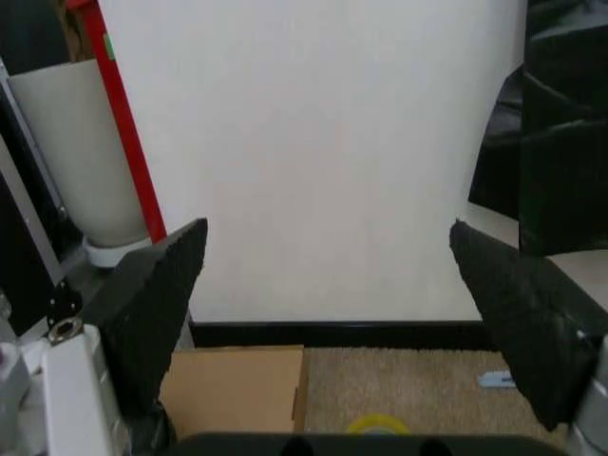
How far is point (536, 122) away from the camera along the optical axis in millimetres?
387

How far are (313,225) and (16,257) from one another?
745 mm

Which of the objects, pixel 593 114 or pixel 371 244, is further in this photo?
pixel 371 244

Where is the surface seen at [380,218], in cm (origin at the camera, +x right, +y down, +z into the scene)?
(13.4, -1.9, 53.3)

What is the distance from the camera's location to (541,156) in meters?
0.395

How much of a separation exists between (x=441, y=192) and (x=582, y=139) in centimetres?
17.7

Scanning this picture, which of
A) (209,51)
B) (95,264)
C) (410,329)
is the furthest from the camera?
(95,264)

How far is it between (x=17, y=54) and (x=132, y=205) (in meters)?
0.527

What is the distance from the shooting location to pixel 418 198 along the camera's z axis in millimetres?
509

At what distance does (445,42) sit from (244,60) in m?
0.297

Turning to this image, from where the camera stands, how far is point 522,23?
0.403 meters

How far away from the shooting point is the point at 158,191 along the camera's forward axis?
59.3cm

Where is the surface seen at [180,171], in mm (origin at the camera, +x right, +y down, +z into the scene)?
(-230, -86, 568)

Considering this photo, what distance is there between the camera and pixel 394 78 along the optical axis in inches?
17.82

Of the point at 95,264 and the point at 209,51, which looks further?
the point at 95,264

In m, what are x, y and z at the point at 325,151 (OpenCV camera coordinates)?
(0.036, -0.102, 0.510)

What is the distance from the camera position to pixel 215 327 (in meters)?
0.689

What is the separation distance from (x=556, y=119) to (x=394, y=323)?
357 millimetres

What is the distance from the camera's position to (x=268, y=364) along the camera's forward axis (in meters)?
0.570

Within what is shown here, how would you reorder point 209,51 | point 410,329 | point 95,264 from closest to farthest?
point 209,51 < point 410,329 < point 95,264

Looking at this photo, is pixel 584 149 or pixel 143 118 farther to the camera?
pixel 143 118

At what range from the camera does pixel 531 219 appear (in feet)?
1.369

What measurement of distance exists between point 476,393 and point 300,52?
20.44 inches
